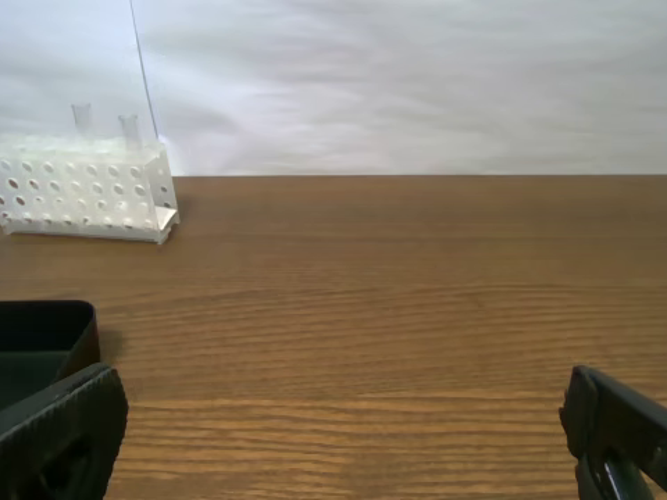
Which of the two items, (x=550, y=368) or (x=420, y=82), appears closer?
(x=550, y=368)

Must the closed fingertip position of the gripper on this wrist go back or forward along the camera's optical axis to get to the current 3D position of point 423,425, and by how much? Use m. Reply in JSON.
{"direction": "forward", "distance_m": 0.193}

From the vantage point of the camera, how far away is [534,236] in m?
0.496

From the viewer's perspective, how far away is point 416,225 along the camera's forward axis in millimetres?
516

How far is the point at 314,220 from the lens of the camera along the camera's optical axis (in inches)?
20.60

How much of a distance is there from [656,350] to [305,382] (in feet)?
0.907

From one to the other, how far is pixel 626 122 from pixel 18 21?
0.765 m

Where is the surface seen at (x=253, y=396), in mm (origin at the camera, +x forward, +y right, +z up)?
(310, -54, -100)

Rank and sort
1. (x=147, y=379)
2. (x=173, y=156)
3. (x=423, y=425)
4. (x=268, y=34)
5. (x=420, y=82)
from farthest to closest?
(x=173, y=156) > (x=420, y=82) > (x=268, y=34) > (x=147, y=379) > (x=423, y=425)

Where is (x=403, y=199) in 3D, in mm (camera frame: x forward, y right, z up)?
(571, 89, 64)

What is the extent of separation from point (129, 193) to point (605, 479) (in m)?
0.461

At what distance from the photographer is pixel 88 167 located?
442 millimetres

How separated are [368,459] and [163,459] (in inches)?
4.84

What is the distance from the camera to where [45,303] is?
0.324m

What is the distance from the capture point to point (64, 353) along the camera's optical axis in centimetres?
34.0

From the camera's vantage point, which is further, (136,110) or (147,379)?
(136,110)

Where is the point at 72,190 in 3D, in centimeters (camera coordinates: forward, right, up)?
(45.8, -26.0, 5.9)

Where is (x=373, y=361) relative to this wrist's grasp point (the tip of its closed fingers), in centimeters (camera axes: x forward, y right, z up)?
(24.1, 2.7, -5.4)

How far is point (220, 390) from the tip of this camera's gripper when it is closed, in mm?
241

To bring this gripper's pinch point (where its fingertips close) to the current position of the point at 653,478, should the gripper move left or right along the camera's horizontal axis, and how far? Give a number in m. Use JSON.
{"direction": "right", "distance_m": 0.043}

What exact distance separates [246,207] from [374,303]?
0.229m

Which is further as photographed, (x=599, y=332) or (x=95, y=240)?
(x=95, y=240)

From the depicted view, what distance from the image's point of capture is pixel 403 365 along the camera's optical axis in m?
0.334

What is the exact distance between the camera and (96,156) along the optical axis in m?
0.443

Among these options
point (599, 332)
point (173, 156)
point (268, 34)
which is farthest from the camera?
point (173, 156)

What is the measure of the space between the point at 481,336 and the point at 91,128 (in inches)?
21.03

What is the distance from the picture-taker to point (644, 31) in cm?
54.3
